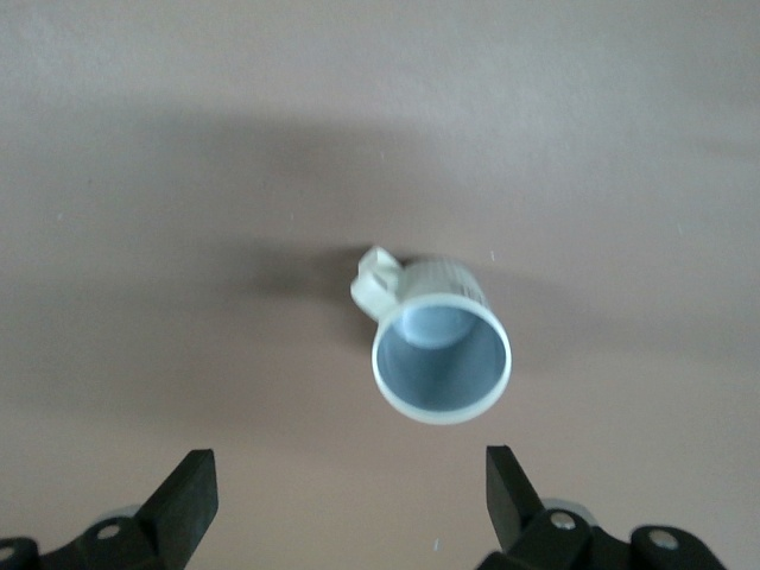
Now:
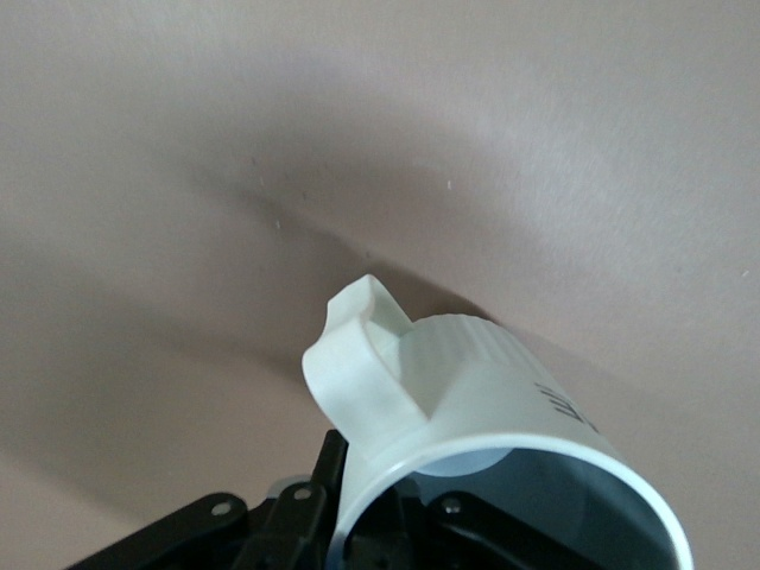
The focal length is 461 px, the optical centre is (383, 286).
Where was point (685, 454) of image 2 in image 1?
[583, 268]
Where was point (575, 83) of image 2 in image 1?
[435, 77]
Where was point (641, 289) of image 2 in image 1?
[519, 180]
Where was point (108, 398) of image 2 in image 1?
[227, 369]
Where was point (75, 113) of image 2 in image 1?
[148, 199]
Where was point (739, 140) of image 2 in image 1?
[538, 77]
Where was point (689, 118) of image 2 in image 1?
[506, 74]
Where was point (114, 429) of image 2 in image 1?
[237, 388]
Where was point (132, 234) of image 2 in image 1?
[208, 260]
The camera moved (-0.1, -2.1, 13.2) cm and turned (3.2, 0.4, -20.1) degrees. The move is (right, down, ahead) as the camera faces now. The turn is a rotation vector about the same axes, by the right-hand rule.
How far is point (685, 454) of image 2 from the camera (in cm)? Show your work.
Match in image 1: (583, 268)
Lens distortion: small
With the camera's turn undone = (583, 268) rotated by (-3.2, -0.4, 20.1) degrees = (569, 363)
Shift in x = 569 - 685 = -116 px
Pixels from centre = 569 - 383 = 186 px
Depth = (focal length * move right - pixels from centre * move ahead) / shift = (461 * (-0.1) - 186 * 13.2) / (-116) = (-46.1 - 2455.2) / (-116) = -2501.3 / (-116) = 21.6 cm
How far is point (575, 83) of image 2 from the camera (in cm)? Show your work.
Match in image 1: (435, 77)
Lens distortion: small
With the camera's turn undone = (435, 77) rotated by (-3.2, -0.4, 20.1) degrees = (493, 136)
Shift in x = 493 - 575 = -82 px
Pixels from centre = 493 - 383 = 110 px
Depth = (focal length * move right - pixels from centre * move ahead) / shift = (461 * (-0.1) - 110 * 13.2) / (-82) = (-46.1 - 1452) / (-82) = -1498.1 / (-82) = 18.3 cm
